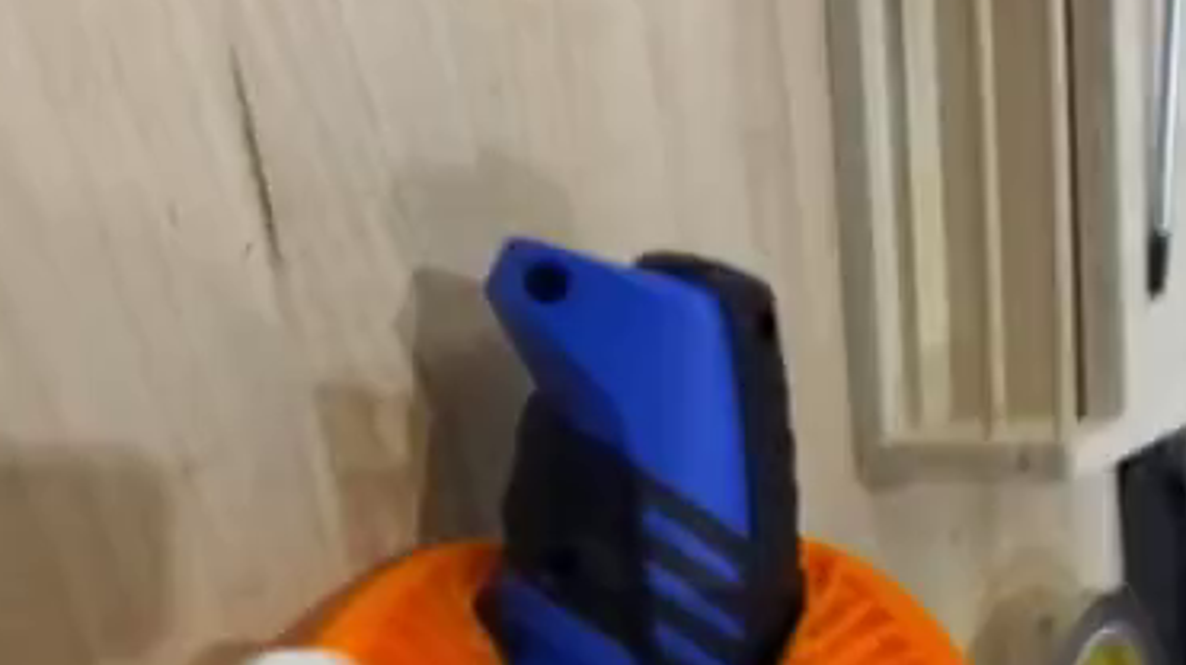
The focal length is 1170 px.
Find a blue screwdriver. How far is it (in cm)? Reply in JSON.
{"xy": [640, 551], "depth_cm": 17.0}
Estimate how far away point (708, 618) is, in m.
0.17
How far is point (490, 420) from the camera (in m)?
0.20
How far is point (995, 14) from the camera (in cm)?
26.9
